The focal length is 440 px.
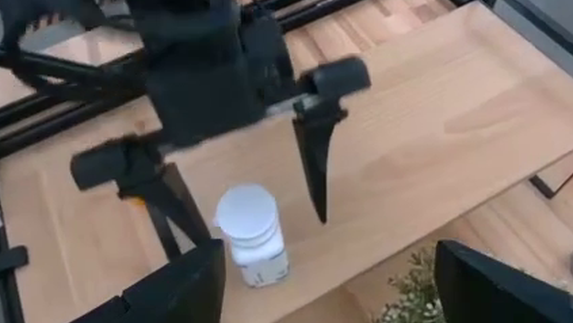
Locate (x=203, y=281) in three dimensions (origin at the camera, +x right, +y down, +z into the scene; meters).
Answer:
(-0.016, 0.023, 0.085)

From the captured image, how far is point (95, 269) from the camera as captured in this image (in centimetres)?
51.3

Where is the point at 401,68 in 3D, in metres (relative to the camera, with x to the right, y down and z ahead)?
(0.118, -0.094, 0.453)

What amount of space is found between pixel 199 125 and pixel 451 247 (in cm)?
15.6

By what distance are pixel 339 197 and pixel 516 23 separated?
0.929 ft

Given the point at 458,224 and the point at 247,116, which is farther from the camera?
the point at 458,224

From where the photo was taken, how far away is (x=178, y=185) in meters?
0.276

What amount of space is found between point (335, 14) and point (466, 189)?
0.432 metres

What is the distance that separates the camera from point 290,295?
335 millimetres

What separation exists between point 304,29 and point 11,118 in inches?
17.66

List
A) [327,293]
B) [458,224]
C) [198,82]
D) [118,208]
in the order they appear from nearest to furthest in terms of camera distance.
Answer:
[198,82]
[327,293]
[458,224]
[118,208]

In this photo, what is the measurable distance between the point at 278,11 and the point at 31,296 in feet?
1.731

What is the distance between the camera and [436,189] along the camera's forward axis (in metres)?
0.375

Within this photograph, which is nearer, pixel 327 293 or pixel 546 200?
pixel 327 293

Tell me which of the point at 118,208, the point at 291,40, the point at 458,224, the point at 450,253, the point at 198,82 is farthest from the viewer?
the point at 291,40

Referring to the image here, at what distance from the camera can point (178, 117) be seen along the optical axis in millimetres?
222

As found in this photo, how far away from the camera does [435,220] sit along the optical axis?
0.360 metres

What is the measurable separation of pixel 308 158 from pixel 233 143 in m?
0.150

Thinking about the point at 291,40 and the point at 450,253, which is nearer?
the point at 450,253

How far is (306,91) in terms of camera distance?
0.264m

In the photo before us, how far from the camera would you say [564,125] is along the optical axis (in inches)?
15.78

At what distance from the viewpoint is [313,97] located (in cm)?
26.0

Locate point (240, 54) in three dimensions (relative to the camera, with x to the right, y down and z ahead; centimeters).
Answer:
(-2.2, -5.0, 21.0)
